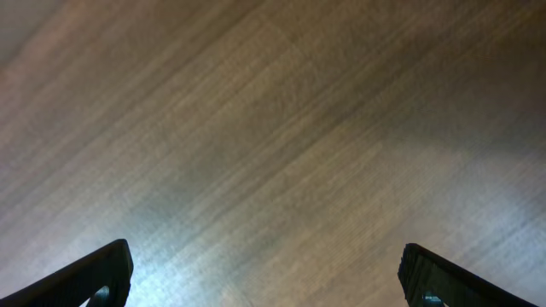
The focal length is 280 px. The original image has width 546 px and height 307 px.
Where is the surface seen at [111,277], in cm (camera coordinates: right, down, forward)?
(-4.8, 3.7, 8.2)

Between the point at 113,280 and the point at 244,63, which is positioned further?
the point at 244,63

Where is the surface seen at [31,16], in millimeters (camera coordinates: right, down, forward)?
(-219, -124, 251)

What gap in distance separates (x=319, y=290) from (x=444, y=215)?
113mm

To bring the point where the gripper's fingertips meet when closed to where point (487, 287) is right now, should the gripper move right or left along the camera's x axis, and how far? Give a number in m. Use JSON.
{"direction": "right", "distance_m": 0.050}

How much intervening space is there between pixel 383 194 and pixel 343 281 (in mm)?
76

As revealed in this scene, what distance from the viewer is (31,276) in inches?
9.80

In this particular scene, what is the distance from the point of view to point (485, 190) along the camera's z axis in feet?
0.681

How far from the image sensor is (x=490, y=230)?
206mm

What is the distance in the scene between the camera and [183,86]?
0.781ft

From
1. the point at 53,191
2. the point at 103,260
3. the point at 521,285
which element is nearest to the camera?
the point at 103,260

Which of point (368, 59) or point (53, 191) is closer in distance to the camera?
point (368, 59)

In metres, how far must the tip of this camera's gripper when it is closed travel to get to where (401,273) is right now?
0.046

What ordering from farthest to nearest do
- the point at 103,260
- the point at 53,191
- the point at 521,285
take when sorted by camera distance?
the point at 53,191 > the point at 521,285 > the point at 103,260

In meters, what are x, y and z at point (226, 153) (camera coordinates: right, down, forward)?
(-0.037, 0.000, 0.232)

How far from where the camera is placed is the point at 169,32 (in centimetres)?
24.1

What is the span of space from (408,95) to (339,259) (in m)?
0.141

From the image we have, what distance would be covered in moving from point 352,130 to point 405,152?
44mm

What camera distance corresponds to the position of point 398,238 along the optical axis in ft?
0.701

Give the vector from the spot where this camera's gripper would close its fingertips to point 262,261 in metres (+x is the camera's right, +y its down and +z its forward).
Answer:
(-0.006, 0.054, 0.131)

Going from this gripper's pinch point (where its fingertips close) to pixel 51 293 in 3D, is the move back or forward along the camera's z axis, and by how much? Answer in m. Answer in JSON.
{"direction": "back", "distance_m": 0.034}

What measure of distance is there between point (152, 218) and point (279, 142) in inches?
5.02

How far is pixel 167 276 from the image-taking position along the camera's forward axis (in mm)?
234

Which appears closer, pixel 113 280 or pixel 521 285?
pixel 113 280

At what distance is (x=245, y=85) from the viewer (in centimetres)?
23.2

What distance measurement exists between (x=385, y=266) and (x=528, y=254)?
4.04 inches

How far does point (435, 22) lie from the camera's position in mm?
216
